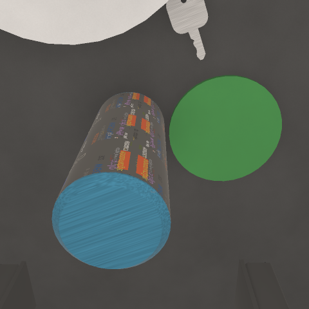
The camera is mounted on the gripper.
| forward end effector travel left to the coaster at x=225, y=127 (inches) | 7 |
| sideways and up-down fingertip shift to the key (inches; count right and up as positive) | (1, 3) |
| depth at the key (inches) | 9 |
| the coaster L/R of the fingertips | right |
